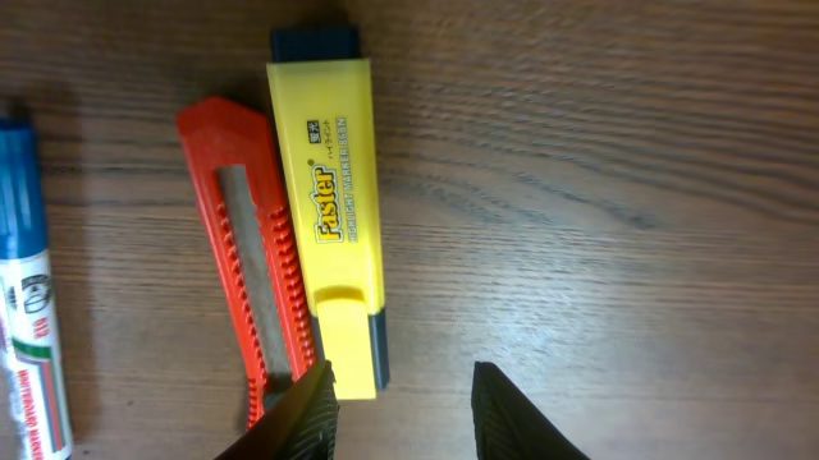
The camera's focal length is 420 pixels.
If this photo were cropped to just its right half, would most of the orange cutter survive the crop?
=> No
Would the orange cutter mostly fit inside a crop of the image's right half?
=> No
